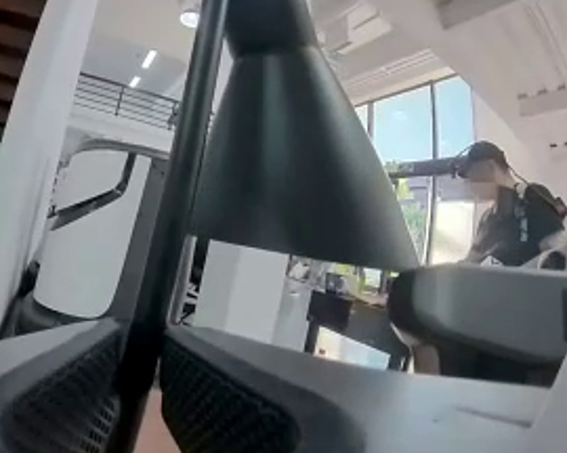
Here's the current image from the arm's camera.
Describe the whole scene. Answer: The view is tilted inside a bright room with a white ceiling, tall windows and a railing on an upper level. A dark flared object and a dark pole fill much of the foreground, with grey and black gripper parts along the bottom. On the right, a person with a blurred face wears a dark cap and a dark top.
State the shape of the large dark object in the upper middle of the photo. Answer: It is shaped like a cone that flares out toward the bottom.
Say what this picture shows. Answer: A tilted close-up view shows a dark cone-shaped object and a dark pole in front of a bright indoor space, with a person in a cap on the right.
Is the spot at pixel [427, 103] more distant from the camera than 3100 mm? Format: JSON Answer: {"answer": true}
